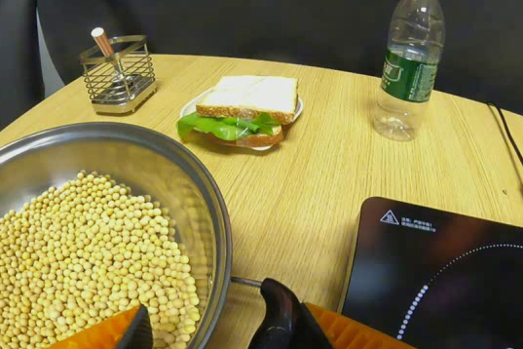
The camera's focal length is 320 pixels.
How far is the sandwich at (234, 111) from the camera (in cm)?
36.8
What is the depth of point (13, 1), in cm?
53.1
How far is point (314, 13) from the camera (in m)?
0.495
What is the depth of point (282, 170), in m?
0.320
